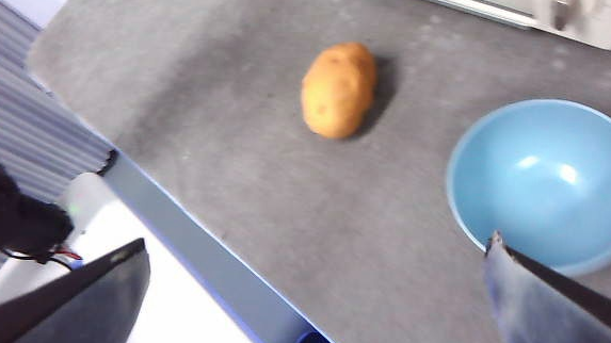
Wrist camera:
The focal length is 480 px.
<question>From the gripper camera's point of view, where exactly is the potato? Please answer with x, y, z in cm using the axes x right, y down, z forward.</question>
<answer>[1.8, -5.9, 42.3]</answer>
